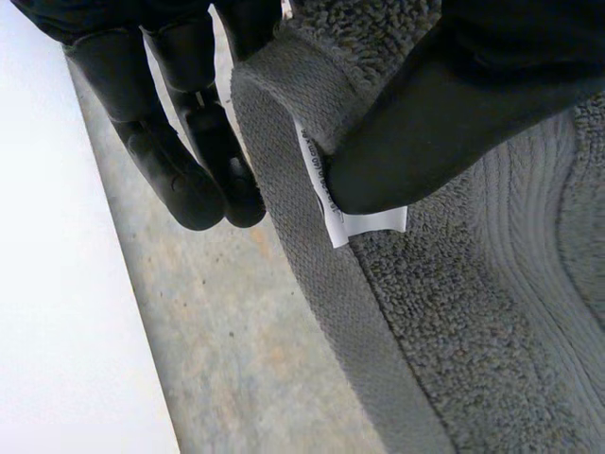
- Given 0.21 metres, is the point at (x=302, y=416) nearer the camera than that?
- Nope
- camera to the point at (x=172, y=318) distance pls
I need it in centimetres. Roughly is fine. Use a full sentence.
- The z-distance from the camera to the point at (x=172, y=318) is 56 centimetres.
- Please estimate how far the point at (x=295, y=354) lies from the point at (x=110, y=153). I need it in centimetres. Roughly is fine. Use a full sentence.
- As the crow flies, the point at (x=295, y=354) to the point at (x=110, y=153) is 48 centimetres.
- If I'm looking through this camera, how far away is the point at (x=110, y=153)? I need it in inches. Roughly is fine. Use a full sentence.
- From the viewpoint of this photo, the point at (x=110, y=153) is 26 inches away.
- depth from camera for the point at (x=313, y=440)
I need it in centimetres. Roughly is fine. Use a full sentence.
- The z-distance from the camera to the point at (x=313, y=440) is 49 centimetres.
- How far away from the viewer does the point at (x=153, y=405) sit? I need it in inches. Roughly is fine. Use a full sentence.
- The point at (x=153, y=405) appears at a camera distance of 20 inches.
